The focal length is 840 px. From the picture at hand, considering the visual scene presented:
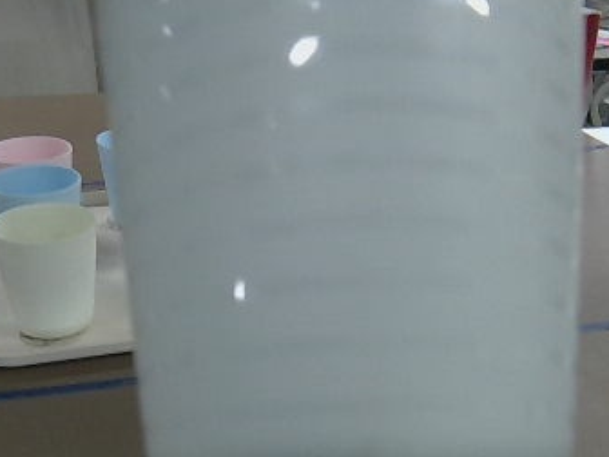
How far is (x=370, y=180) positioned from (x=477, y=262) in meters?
0.02

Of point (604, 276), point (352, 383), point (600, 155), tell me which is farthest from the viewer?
point (600, 155)

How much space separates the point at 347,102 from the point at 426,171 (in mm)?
17

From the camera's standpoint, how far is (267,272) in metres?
0.14

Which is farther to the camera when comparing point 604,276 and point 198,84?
point 604,276

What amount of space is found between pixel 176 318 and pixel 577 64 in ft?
0.31

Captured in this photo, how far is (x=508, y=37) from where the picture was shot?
5.93 inches

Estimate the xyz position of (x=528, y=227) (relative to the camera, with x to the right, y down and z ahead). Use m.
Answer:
(0.039, 0.000, 0.149)

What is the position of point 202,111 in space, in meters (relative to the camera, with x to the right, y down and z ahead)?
(-0.018, -0.020, 0.144)

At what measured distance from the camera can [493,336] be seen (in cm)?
14.1

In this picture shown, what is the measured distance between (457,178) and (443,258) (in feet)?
0.04

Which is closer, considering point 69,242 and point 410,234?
point 410,234

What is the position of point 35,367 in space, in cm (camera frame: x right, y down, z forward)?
(-19.0, 9.8, 58.1)

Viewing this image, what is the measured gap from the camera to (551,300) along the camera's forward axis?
153 mm

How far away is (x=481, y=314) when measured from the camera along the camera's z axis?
141 mm

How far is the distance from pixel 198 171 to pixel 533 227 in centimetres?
6.0

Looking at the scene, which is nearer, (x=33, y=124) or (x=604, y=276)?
(x=604, y=276)

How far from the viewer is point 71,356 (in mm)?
587

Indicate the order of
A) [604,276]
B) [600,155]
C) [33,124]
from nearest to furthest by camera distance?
[604,276] < [600,155] < [33,124]

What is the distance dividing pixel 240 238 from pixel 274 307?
1.3cm

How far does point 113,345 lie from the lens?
0.59 metres

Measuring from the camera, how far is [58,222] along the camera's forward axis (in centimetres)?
63.1

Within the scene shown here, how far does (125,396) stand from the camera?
0.55 metres
